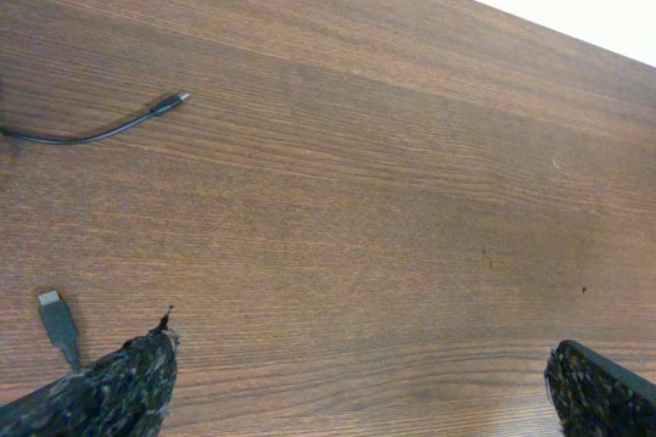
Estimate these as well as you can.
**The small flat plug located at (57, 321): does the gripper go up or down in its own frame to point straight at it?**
Down

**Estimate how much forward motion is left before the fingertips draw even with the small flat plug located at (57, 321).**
100 mm

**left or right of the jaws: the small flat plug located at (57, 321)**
Left

